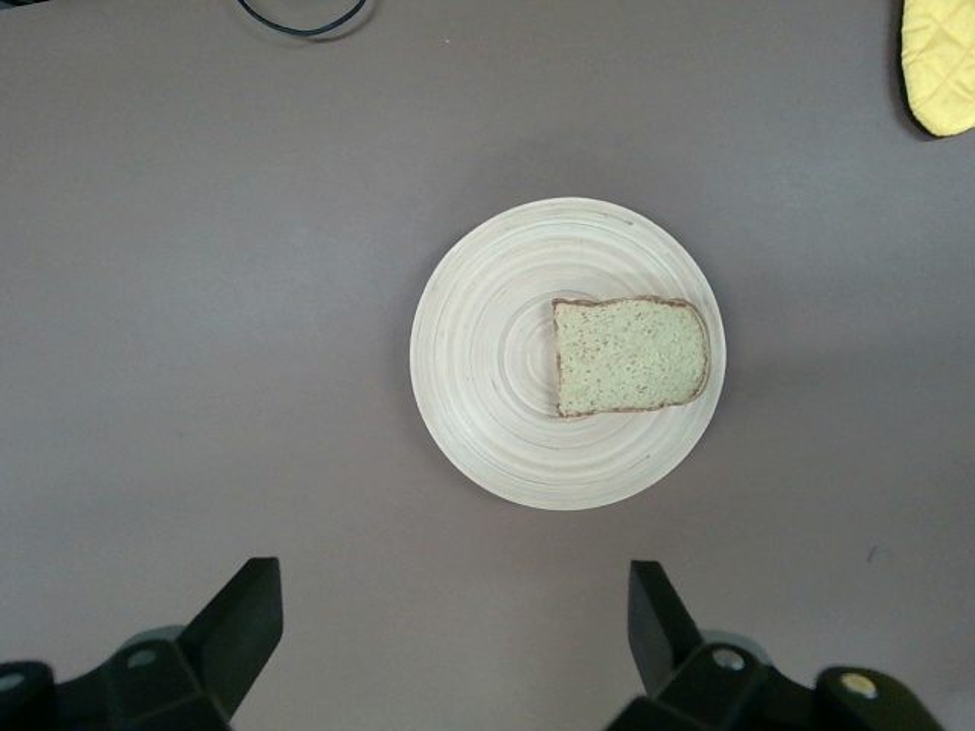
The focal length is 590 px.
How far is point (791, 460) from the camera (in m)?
0.61
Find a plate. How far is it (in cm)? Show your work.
Location: (482, 343)
Edges: (427, 424), (708, 284)
Size in pixels = sqrt((708 - 427)^2 + (424 - 284)^2) = 314 px
True size: about 29.9 cm
Depth = focal length * true size / size in pixels = 590 * 29.9 / 314 = 56.2 cm
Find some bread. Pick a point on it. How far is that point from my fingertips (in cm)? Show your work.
Where the fingertips would meet: pixel (455, 595), depth: about 16.4 cm
Bread: pixel (631, 354), depth: about 56.6 cm
Forward = object depth - fingertip depth = 56.6 - 16.4 = 40.2 cm
Right of the fingertips: about 14.4 cm
Down from the fingertips: about -8.0 cm
Total distance = sqrt(forward^2 + right^2 + down^2) = sqrt(40.2^2 + 14.4^2 + (-8.0)^2) = 43.4 cm
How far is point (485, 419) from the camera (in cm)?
60.1
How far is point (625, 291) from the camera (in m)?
0.57
